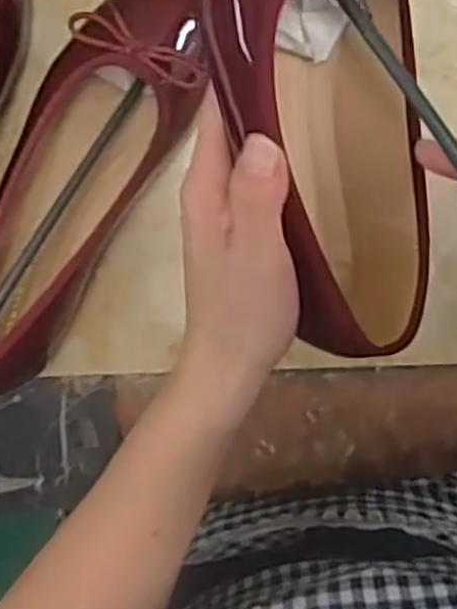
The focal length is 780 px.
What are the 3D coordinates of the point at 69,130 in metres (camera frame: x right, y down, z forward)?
(-0.083, -0.093, 0.414)

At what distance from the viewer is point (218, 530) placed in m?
0.495

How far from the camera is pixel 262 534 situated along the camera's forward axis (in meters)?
0.471

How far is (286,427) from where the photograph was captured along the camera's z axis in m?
0.453

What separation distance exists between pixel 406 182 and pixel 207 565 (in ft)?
0.844

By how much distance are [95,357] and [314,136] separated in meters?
0.187

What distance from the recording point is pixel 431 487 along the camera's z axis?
1.666 feet

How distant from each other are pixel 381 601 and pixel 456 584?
33 mm

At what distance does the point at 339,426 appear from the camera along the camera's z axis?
17.80 inches

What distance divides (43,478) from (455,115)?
312mm

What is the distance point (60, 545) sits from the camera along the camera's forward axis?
0.364 metres

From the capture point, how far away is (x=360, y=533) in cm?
44.5

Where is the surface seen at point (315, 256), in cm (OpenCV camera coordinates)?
(3.5, -2.0, 31.1)

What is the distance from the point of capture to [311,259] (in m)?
0.311

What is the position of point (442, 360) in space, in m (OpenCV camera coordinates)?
(0.124, 0.032, 0.445)

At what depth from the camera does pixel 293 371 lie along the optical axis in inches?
17.81
